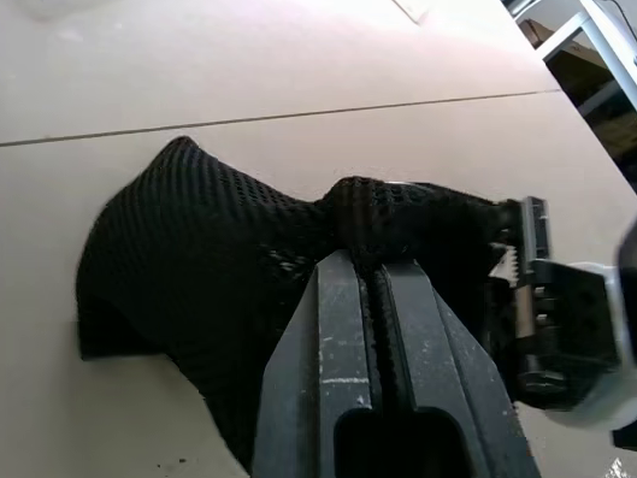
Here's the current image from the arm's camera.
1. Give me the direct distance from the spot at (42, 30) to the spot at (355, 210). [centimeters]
Approx. 20.5 centimeters.
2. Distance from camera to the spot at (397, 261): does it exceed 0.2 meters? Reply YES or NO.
NO.
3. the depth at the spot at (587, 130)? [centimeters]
Approx. 61.2 centimeters.
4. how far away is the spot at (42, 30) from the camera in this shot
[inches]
Approx. 8.5 inches.
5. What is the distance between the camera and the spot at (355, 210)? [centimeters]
Approx. 9.3 centimeters.
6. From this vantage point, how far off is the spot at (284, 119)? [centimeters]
Approx. 27.7 centimeters.
